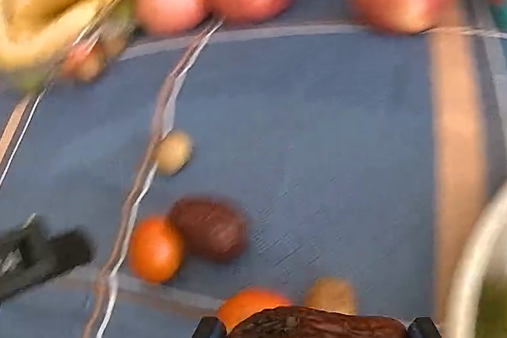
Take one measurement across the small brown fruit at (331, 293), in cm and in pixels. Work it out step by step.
Real size: about 2.3 cm
Endpoints: (307, 290), (356, 297)
Size in the image = sqrt((356 - 307)^2 + (297 - 290)^2) = 49 px
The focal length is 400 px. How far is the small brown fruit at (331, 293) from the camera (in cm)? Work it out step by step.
Depth = focal length * real size / size in the image = 400 * 2.3 / 49 = 18.8 cm
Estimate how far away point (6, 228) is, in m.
0.272
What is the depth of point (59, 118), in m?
0.317
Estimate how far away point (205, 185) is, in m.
0.247
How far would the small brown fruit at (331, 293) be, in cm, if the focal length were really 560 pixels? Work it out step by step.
Depth = focal length * real size / size in the image = 560 * 2.3 / 49 = 26.3 cm
